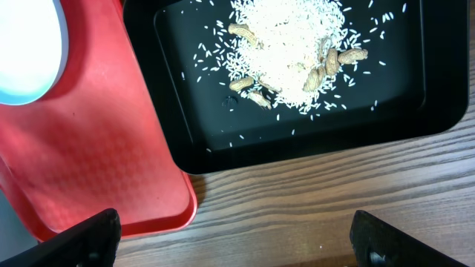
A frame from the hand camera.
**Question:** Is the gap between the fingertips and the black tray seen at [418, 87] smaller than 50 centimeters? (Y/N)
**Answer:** Y

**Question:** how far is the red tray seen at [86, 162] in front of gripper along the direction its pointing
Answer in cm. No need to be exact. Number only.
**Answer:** 21

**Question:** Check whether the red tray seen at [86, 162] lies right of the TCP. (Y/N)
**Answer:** N

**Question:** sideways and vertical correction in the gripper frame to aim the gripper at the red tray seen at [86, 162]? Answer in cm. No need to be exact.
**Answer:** 21 to the left, 10 down

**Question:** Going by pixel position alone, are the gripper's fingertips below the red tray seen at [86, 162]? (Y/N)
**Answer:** Y

